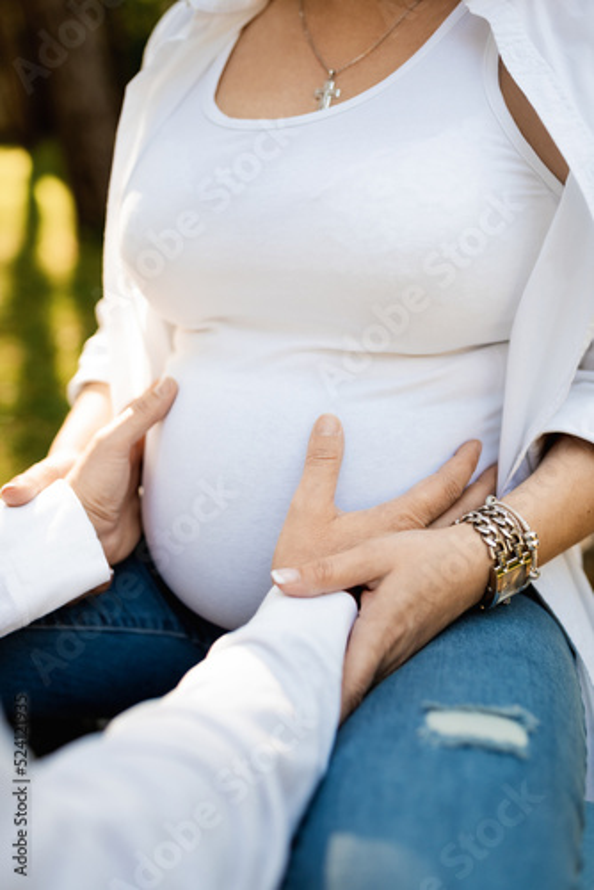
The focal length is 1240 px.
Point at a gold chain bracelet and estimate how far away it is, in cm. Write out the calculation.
Pixel: (505, 550)
Endpoints: (495, 497), (514, 595)
Span in pixels = sqrt((514 - 495)^2 + (595 - 497)^2) = 100 px
Real span ≈ 6.5 cm
Distance from the camera = focal length * real span / span in pixels = 1240 * 6.5 / 100 = 80.6 cm
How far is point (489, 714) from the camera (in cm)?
72.4
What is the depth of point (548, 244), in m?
0.830
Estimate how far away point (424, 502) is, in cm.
84.0
